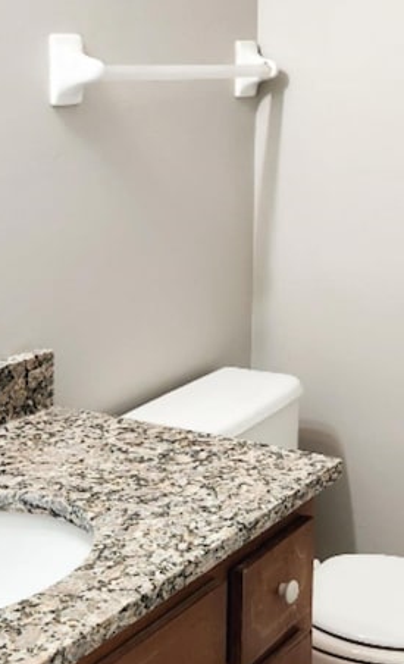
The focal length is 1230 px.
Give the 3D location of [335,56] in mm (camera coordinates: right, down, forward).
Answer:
(287, -591, 2619)

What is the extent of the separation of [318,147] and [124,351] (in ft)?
2.23

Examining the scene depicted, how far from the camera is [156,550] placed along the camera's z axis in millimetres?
1454

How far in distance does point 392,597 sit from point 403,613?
0.20 feet

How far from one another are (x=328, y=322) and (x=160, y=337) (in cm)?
45

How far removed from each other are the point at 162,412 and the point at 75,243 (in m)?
0.37

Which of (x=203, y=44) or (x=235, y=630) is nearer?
(x=235, y=630)

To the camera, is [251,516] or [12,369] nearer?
[251,516]

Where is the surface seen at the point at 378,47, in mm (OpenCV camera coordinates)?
(370, -598, 2562)

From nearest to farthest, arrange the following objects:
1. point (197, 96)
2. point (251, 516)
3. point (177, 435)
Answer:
point (251, 516), point (177, 435), point (197, 96)

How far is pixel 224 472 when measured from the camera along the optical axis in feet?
5.62

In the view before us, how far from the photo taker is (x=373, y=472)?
273 cm

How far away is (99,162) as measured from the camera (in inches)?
86.6

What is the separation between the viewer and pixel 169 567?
4.62ft

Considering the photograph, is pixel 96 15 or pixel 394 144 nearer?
pixel 96 15

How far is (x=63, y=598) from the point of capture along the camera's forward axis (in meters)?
1.33

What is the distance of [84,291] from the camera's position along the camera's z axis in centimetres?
221

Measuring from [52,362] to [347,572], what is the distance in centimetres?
72

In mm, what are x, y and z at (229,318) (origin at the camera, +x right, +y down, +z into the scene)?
(62, -31, 2727)

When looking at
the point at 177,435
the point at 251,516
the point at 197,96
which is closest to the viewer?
the point at 251,516

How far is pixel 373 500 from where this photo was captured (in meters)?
2.74

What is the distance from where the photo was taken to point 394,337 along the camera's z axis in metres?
2.65

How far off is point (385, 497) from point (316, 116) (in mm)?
852
